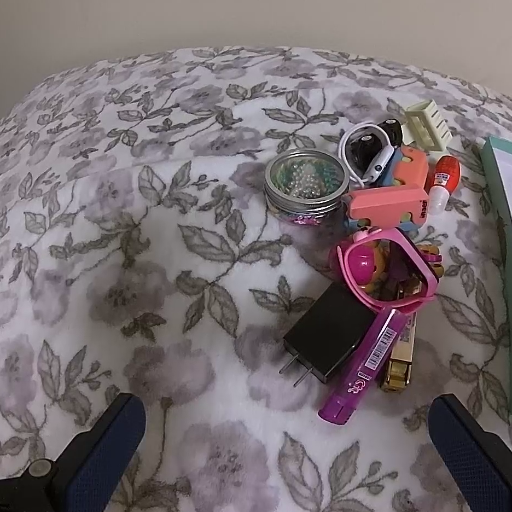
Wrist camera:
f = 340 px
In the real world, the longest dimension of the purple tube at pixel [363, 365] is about 8.0 cm.
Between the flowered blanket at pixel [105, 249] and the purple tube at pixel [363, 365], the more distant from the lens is the flowered blanket.
